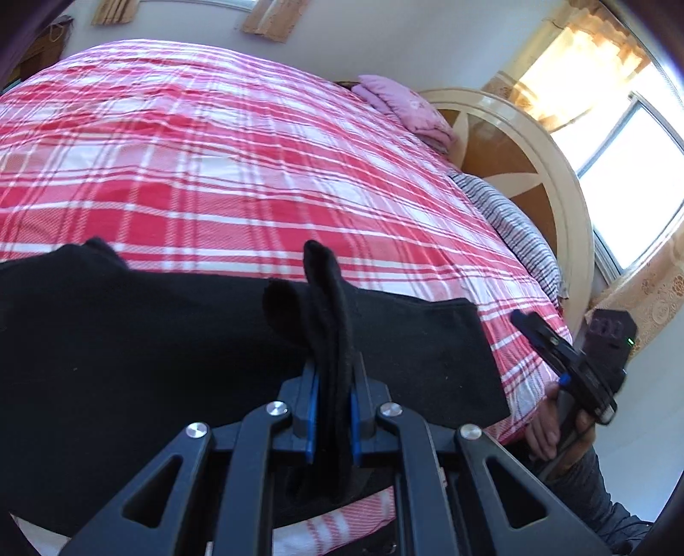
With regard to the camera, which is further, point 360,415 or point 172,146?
point 172,146

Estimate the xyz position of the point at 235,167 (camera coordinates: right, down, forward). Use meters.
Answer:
(-0.105, -0.133, 0.243)

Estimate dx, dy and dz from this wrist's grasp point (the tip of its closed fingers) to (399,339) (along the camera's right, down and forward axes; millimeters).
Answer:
(52, 3, 69)

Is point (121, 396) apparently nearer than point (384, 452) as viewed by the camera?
No

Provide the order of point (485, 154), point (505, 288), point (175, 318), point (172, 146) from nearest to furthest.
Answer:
point (175, 318) < point (172, 146) < point (505, 288) < point (485, 154)

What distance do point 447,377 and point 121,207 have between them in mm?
306

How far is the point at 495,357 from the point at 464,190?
0.78 meters

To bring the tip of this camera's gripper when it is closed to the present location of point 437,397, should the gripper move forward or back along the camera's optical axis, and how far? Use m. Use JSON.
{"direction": "forward", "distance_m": 0.060}

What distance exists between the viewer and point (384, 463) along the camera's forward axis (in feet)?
0.22

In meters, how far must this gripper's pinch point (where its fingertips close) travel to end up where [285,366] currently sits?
0.03

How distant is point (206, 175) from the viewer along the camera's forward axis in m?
0.21

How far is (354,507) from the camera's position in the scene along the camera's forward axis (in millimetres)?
131

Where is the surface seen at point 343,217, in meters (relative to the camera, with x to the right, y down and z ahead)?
(0.010, -0.082, 0.282)

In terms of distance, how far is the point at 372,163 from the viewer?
0.46 meters

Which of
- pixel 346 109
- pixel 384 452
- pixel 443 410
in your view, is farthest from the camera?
pixel 346 109

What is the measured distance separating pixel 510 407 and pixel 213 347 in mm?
313

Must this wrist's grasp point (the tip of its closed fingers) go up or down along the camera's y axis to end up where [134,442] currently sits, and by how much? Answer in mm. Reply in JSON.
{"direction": "down", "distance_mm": 38}

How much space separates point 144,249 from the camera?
142 millimetres

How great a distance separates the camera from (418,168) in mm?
649

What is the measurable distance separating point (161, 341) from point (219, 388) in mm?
39

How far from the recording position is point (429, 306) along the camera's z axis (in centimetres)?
24.5

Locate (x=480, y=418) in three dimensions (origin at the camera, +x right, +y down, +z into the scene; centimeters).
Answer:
(13.8, 11.9, 19.9)

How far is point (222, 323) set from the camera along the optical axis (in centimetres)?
13.6

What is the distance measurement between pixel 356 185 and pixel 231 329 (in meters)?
0.29

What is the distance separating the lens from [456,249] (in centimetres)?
39.9

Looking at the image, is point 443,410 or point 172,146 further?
point 172,146

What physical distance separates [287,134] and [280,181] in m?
0.15
